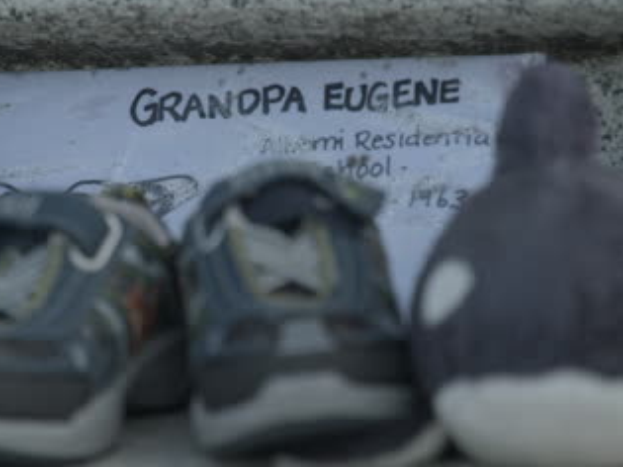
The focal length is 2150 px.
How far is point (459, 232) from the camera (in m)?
0.67
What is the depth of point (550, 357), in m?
0.64
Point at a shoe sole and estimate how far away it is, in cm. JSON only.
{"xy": [297, 412], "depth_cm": 65.3}
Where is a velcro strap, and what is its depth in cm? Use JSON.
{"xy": [36, 220], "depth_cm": 72.4}
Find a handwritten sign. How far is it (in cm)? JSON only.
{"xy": [234, 131], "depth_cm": 93.8}
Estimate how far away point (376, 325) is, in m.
0.68
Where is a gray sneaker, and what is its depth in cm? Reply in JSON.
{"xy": [291, 315], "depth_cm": 67.2}
